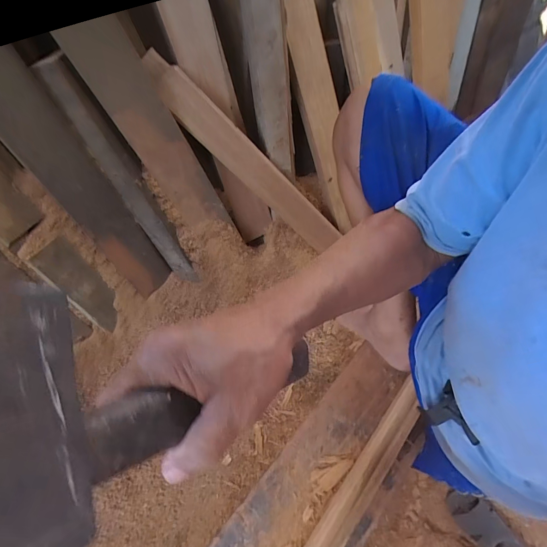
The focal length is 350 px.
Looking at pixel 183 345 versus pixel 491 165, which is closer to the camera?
pixel 183 345

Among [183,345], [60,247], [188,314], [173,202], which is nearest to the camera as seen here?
[183,345]

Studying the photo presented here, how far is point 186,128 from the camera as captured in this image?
30.78 inches

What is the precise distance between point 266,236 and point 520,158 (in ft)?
2.836

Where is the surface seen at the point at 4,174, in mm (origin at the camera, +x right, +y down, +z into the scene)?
(-517, -191, 678)

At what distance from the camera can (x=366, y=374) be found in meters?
0.670

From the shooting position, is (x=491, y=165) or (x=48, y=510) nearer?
(x=48, y=510)

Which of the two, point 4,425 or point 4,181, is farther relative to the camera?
point 4,181

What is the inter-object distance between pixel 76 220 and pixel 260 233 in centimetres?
54.8

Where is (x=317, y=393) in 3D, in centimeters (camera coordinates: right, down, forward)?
(12.3, 33.5, 98.6)

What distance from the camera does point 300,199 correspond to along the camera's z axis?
96.2cm

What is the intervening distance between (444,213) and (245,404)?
23.4 cm

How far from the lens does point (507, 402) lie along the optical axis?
12.10 inches

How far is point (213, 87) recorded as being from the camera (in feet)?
2.414

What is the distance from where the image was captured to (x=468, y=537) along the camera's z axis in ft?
3.488

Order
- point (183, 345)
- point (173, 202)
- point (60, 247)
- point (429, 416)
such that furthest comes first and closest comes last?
point (173, 202), point (60, 247), point (429, 416), point (183, 345)

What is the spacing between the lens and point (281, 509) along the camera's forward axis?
22.54 inches

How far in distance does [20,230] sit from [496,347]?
2.800 feet

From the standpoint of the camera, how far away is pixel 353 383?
2.169 feet

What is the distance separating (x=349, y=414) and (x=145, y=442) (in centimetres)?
51.4

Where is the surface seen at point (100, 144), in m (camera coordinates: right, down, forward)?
(-0.355, -0.265, 0.725)

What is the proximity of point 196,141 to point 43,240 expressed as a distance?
40.4 centimetres

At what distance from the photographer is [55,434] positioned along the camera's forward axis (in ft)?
0.479
